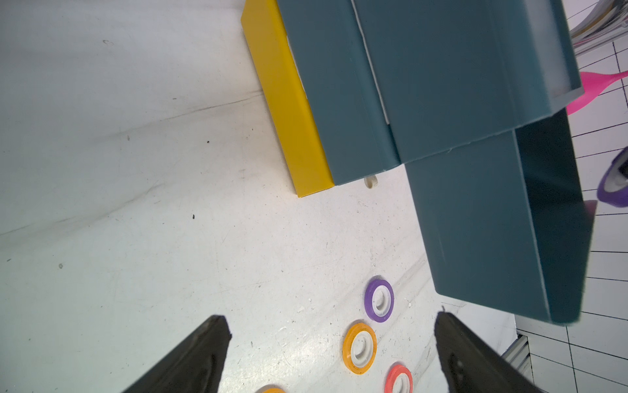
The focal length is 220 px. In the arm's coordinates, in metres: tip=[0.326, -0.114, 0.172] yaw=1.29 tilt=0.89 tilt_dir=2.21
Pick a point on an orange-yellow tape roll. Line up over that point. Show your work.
Orange-yellow tape roll: pixel (358, 355)
Where the gripper would land: (229, 278)
Error right in the image ≈ 0.176 m
Error up in the image ≈ -0.108 m
Image right, in the arm's axes = (cos(yaw), sin(yaw)) = (cos(1.29), sin(1.29)) = (0.277, 0.961)
Image up, in the arm's axes = (-sin(yaw), cos(yaw)) = (-0.961, 0.277)
Move = error right * image right + error up * image up = 0.176 * (0.277, 0.961) + (-0.108) * (-0.961, 0.277) = (0.153, 0.139) m
Goal = tip + move = (0.326, -0.114) + (0.153, 0.139) = (0.479, 0.025) m
Length of the move = sqrt(0.153^2 + 0.139^2) = 0.207 m
Lined up before the move (within 0.02 m)? 0.207 >= 0.02, so no
